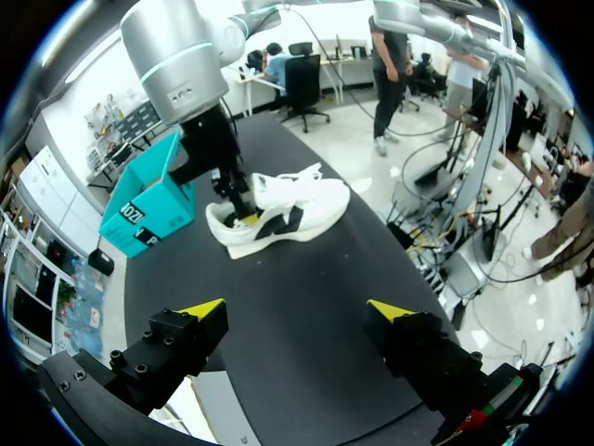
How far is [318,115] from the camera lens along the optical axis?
7.917 feet

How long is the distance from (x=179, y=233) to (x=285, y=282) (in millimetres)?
339

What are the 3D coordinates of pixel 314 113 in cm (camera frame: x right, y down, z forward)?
(21.7, -147.0, 221.8)

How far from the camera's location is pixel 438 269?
0.861 m

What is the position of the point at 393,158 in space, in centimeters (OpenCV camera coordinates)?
(94.2, -67.7, 166.2)

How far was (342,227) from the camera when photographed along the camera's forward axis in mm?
399

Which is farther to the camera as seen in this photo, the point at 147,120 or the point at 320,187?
the point at 147,120

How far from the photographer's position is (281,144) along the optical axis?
2.093 feet

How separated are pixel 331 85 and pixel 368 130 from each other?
161.1 cm

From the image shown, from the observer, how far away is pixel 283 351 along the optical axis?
10.91 inches

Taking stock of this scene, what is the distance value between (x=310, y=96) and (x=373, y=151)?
3.265 ft

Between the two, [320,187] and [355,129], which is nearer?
[320,187]

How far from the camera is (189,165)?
222 mm

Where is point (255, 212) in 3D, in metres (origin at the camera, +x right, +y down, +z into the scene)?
(-0.073, -0.027, 0.337)

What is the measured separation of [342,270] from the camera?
34.5 cm

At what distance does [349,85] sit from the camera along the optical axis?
9.635 ft

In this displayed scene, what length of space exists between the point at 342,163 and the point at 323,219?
1.507 m

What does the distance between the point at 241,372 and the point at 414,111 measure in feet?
11.461

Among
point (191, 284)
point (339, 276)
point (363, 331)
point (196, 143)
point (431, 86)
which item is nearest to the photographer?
point (196, 143)

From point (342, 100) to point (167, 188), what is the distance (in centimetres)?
326.5

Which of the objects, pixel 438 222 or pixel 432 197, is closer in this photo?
pixel 432 197

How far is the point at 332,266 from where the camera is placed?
13.95 inches

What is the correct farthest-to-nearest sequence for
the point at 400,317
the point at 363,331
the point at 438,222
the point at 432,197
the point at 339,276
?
the point at 438,222, the point at 432,197, the point at 339,276, the point at 363,331, the point at 400,317
